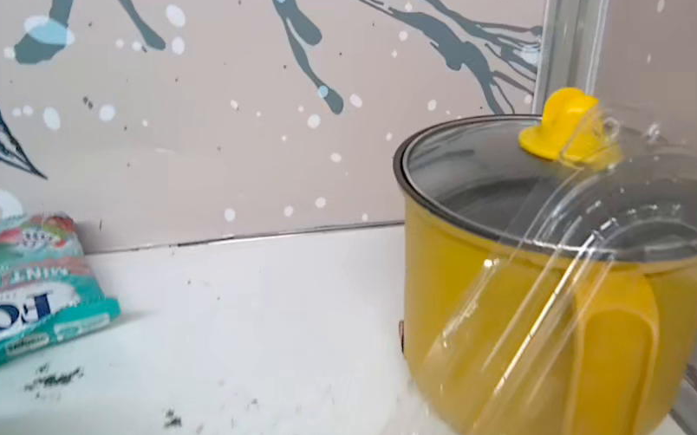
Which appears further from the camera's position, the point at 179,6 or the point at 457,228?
the point at 179,6

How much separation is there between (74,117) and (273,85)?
0.498ft

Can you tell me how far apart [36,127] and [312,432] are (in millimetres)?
323

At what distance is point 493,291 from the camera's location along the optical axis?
0.772ft

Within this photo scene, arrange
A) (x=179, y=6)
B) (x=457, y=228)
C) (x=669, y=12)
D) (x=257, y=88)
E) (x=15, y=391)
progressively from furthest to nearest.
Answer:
(x=257, y=88)
(x=179, y=6)
(x=669, y=12)
(x=15, y=391)
(x=457, y=228)

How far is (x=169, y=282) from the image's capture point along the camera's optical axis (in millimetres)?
433

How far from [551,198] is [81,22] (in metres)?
0.371

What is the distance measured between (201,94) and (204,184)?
0.071 metres

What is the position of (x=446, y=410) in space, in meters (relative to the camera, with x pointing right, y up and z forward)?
(0.052, -0.094, 0.297)

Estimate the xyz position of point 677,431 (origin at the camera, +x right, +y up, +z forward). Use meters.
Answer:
(0.180, -0.109, 0.295)

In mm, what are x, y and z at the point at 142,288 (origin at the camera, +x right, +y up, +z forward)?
(-142, -48, 428)

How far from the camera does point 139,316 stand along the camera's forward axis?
15.64 inches

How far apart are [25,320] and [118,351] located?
52mm

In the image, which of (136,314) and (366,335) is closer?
(366,335)

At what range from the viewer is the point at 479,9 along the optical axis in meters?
0.494

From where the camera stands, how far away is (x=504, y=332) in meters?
0.238

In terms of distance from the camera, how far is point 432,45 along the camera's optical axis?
50.1 centimetres

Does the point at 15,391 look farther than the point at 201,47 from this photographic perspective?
No

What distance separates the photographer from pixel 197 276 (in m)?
0.439

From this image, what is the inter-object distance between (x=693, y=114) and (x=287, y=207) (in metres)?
0.331

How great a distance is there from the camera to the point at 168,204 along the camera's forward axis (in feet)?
1.688

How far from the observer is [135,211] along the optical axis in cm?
51.1

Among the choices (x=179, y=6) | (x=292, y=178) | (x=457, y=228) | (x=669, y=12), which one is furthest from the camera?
(x=292, y=178)
